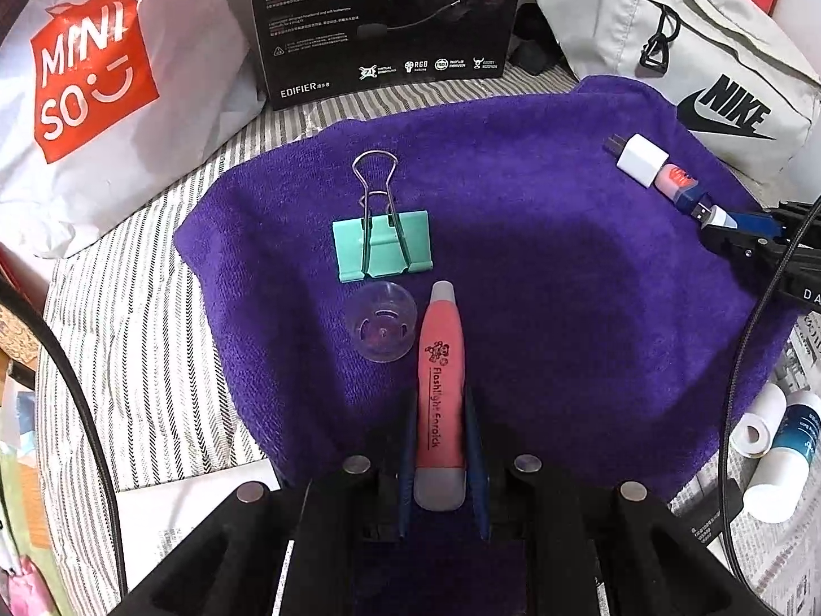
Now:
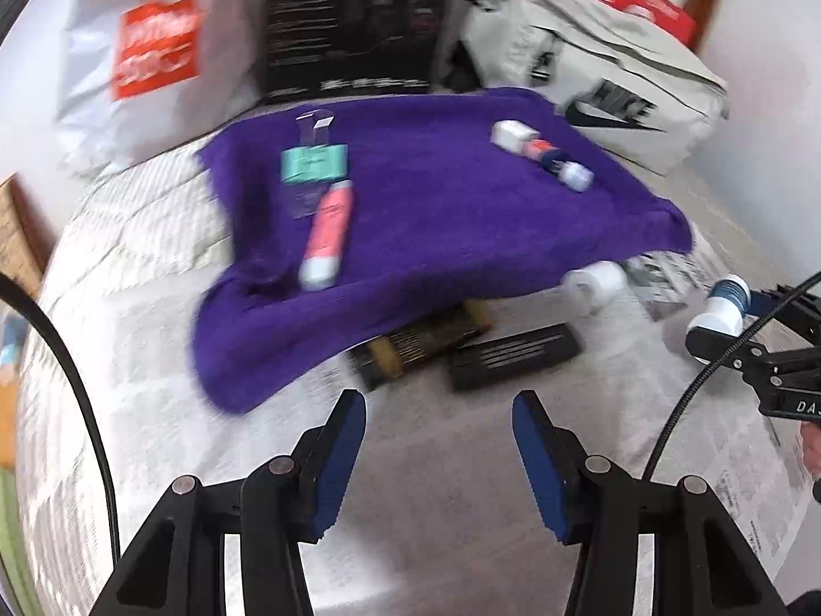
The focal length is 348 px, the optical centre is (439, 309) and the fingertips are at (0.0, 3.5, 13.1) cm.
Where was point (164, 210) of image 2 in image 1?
[161, 321]
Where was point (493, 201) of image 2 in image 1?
[650, 293]
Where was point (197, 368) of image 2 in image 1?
out of view
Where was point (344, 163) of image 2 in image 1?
[427, 241]
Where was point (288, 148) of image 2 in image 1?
[337, 219]
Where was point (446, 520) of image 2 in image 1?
out of view
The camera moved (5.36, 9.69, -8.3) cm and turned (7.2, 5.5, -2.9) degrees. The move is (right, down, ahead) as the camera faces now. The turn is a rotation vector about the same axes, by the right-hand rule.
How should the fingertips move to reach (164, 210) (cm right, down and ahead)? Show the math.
Same point in image 1: (161, 321)
Lens distortion: too large to triangulate
Depth ≈ 20.2 cm
Right of the camera ≈ -21.6 cm
Down from the camera ≈ -7.8 cm
Offset = (right, down, depth) - fingertips = (-21.6, -7.8, 20.2) - (0.0, 3.5, 13.1) = (-21.6, -11.3, 7.1) cm
If I closed now, would that point be between the fingertips? no
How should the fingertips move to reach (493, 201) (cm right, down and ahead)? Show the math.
Same point in image 1: (650, 293)
Lens distortion: significant, but it mostly cancels in the depth
Without the rotation = (650, 293) rotated by (-7.2, -5.5, 2.9) degrees = (607, 346)
Shift in y = 346 - 201 = 145 px
Pixels from centre = 346 - 309 = 37 px
Depth = (focal length · move down - pixels from centre · move ahead) / shift = (348 · 9.69 - 37 · (-8.3)) / 145 = (3372.12 - (-307.1)) / 145 = 3679.22 / 145 = 25.4 cm
Right of the camera ≈ 4.2 cm
Down from the camera ≈ -8.2 cm
Offset = (right, down, depth) - fingertips = (4.2, -8.2, 25.4) - (0.0, 3.5, 13.1) = (4.2, -11.7, 12.3) cm
If I closed now, would that point be between the fingertips? no
